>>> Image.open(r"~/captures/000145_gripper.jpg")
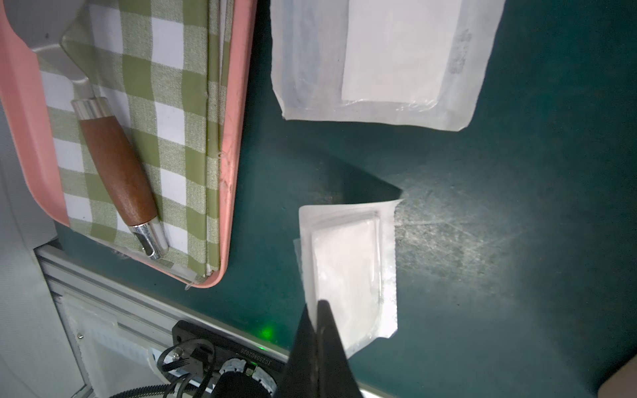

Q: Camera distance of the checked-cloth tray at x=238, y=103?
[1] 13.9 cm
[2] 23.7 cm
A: [1]
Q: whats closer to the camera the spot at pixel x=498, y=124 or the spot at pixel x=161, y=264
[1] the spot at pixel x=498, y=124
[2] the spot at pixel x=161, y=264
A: [1]
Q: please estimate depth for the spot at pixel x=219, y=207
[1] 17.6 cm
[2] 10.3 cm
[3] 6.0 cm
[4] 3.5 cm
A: [1]
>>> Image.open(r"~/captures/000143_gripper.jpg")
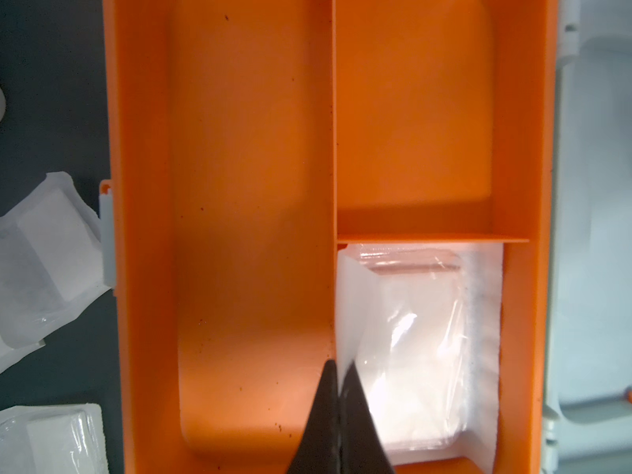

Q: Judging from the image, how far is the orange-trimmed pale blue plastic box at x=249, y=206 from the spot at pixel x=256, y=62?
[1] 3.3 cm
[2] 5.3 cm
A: [2]
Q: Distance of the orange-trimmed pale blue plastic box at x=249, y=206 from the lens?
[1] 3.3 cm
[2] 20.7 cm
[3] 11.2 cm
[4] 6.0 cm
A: [3]
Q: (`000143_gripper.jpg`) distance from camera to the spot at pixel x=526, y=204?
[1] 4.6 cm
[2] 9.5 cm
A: [2]
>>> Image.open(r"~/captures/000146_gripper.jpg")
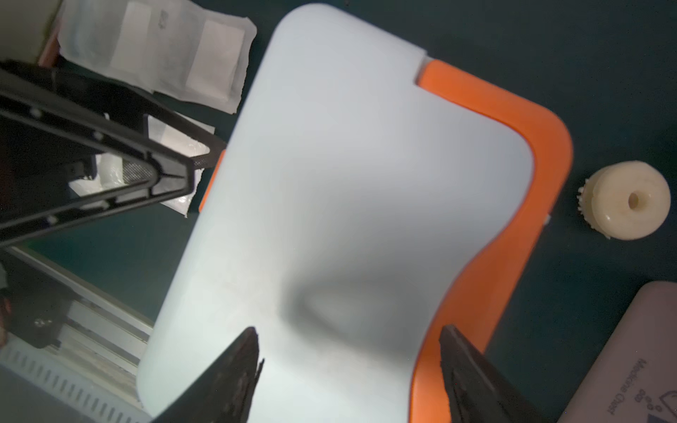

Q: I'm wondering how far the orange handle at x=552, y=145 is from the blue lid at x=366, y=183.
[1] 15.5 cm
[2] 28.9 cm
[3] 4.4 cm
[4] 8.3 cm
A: [4]
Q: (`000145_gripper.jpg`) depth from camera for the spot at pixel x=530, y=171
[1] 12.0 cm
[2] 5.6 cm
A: [1]
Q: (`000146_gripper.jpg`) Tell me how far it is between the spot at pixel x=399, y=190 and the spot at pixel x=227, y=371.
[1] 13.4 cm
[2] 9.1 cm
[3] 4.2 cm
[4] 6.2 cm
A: [2]
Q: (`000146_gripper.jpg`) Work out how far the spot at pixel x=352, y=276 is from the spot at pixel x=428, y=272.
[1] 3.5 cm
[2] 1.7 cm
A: [1]
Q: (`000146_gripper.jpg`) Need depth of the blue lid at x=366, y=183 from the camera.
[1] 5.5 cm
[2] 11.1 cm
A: [2]
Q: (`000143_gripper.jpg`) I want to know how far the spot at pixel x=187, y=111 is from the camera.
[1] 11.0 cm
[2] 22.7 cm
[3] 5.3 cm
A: [1]
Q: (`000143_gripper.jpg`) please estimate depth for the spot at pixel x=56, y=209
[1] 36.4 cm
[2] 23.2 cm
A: [2]
